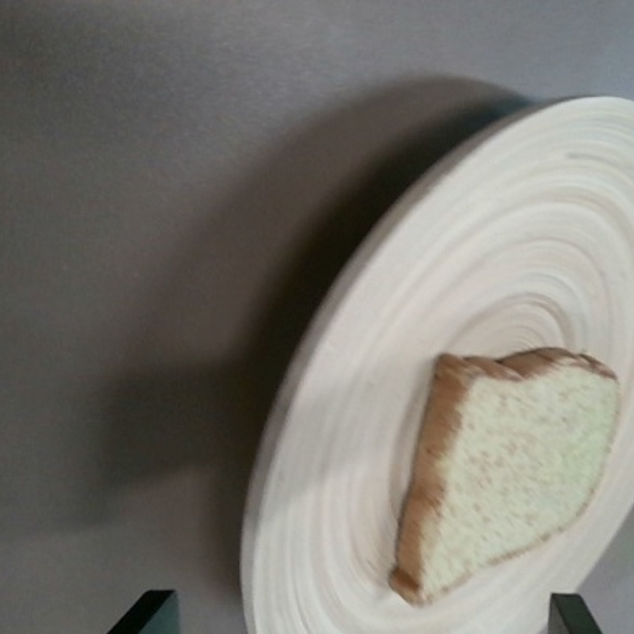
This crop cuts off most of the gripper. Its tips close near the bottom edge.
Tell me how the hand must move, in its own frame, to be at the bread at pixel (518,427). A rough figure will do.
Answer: 6 centimeters to the right, 4 centimeters up and 13 centimeters forward.
